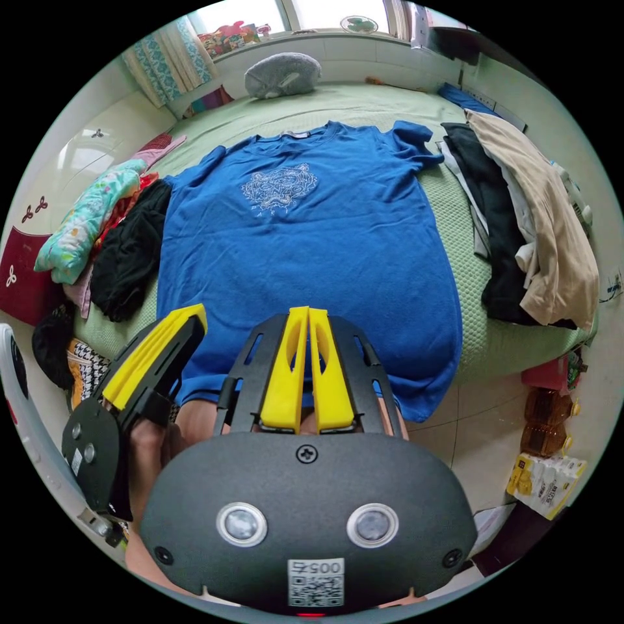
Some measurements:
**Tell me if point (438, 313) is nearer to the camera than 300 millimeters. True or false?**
True.

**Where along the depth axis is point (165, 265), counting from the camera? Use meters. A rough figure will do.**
0.23 meters.

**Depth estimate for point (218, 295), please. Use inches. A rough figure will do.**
8 inches.

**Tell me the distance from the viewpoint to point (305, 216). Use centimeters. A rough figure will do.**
22 centimeters.

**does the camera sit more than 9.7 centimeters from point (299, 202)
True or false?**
True.

